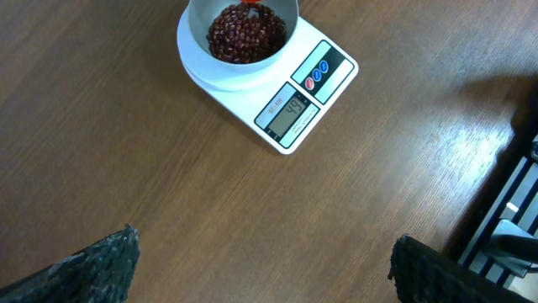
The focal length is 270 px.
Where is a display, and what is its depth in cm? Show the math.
Position in the image: (292, 110)
Edge pixels: (274, 132), (300, 100)
Span in pixels = sqrt((300 - 274)^2 + (132 - 100)^2) = 41 px
Actual span: about 5.2 cm
Depth = focal length * actual span / span in pixels = 270 * 5.2 / 41 = 34.2 cm
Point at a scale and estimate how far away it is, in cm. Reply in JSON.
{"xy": [281, 97], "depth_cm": 34.2}
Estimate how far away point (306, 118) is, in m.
0.343
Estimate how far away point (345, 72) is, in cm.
35.0
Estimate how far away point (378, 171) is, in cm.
34.6
